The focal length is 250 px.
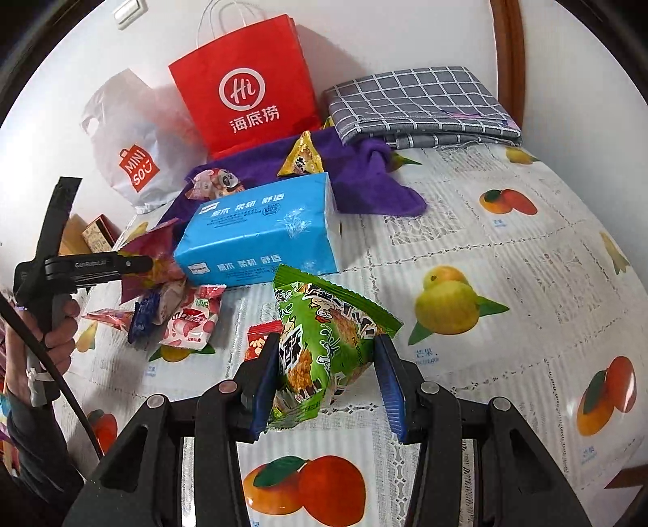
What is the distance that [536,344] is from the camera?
0.134m

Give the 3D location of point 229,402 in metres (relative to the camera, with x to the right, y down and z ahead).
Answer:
(-0.032, 0.040, 0.068)

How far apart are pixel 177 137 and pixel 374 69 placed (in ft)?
1.425

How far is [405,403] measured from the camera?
6.8 centimetres

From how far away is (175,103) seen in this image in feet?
1.259

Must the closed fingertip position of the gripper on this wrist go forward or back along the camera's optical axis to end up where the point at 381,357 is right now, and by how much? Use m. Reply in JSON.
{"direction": "back", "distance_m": 0.032}

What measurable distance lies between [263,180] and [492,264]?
1.131ft

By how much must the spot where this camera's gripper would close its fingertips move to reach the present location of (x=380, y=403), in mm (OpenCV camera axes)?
(32, 46, 15)

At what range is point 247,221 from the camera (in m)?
0.203

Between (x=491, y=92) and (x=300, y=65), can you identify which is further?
(x=491, y=92)

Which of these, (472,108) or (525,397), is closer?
(525,397)

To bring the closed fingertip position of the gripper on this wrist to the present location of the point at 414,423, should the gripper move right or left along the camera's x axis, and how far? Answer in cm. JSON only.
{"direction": "right", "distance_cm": 2.4}

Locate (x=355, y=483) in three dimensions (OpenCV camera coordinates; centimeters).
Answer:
(1.6, 12.7, 11.3)

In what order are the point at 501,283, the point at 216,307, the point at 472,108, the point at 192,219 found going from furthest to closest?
the point at 472,108
the point at 192,219
the point at 216,307
the point at 501,283

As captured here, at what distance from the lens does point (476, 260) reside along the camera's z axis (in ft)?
0.641

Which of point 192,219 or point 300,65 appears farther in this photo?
point 300,65

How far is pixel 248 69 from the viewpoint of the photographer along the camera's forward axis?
297 mm

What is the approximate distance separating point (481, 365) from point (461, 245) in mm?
115

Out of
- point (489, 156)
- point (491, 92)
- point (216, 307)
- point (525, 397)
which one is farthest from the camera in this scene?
point (491, 92)

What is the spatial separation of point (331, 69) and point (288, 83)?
14.6 cm

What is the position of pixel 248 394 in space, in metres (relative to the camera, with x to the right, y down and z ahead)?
(-0.026, 0.039, 0.072)

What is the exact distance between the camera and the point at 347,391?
0.154m

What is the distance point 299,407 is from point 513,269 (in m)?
0.207

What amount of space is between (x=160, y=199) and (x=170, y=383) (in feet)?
1.493

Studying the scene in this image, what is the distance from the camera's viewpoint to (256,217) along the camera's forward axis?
20.2cm

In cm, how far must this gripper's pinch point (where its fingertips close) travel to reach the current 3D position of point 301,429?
7.0

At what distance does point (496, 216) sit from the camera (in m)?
0.223
